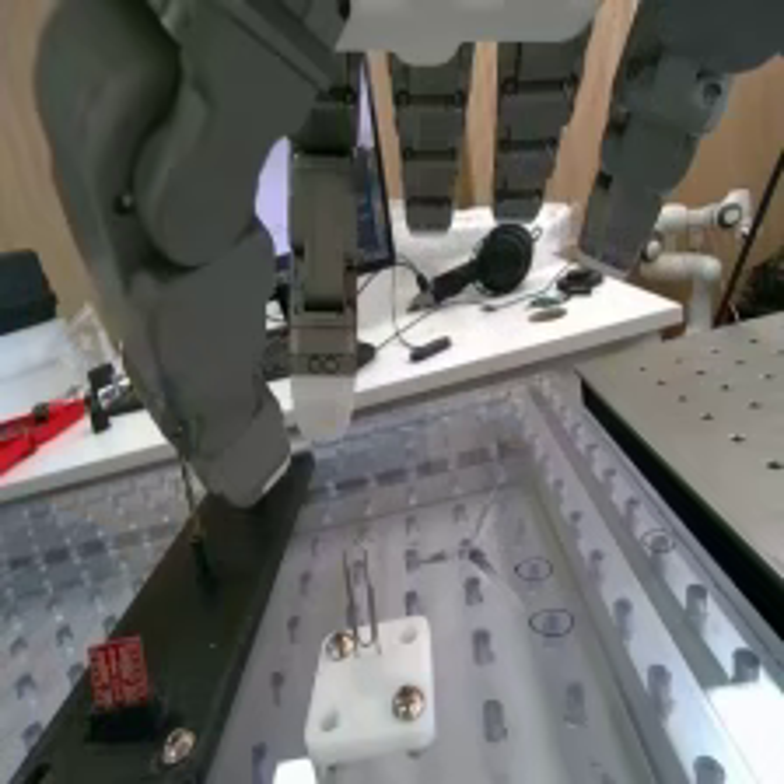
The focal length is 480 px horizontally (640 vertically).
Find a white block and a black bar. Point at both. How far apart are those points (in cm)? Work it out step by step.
White block: at (358, 722), depth: about 14.3 cm
Black bar: at (208, 603), depth: about 20.7 cm
Difference in the image plane: about 7.1 cm
Depth difference = 20.7 - 14.3 = 6.4 cm
Straight-line distance = sqrt(difference in the image plane^2 + depth difference^2) = sqrt(7.1^2 + 6.4^2) = 9.6 cm
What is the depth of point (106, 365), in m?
1.035
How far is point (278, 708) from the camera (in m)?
0.163
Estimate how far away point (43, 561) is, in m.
0.298
